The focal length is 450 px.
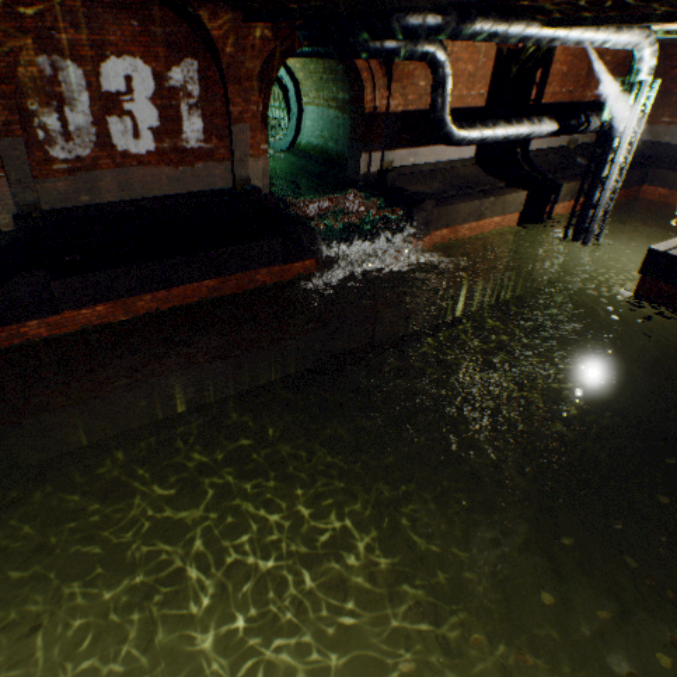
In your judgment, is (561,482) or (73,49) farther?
(561,482)

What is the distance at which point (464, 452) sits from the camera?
497 inches

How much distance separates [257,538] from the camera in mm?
9843

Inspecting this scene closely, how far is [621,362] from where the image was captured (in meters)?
12.7

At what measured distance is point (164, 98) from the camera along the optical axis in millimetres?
9673

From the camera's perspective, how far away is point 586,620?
8834 millimetres

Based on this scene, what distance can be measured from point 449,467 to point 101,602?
8.45 meters

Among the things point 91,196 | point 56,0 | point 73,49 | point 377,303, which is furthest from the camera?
point 377,303

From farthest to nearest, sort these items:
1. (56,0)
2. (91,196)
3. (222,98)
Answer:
(222,98) > (91,196) > (56,0)

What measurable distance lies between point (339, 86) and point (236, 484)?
41.3 ft

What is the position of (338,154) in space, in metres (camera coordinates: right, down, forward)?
(-0.05, -6.47, 15.65)

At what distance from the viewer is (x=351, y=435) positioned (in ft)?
40.6

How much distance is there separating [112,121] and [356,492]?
399 inches

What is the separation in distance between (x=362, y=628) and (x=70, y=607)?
5.50 meters

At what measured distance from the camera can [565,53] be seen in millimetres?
16747

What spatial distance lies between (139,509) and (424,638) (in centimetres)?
633

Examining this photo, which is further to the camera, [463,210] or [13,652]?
[463,210]

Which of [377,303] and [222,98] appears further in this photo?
[377,303]

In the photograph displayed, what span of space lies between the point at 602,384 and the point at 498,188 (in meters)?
7.00

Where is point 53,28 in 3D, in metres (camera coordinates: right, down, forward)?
(-5.49, -5.97, 7.97)

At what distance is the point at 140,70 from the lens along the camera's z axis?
30.0 ft

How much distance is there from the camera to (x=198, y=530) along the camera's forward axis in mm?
9687

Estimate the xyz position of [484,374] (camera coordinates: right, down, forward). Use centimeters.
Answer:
(466, 116, 1519)
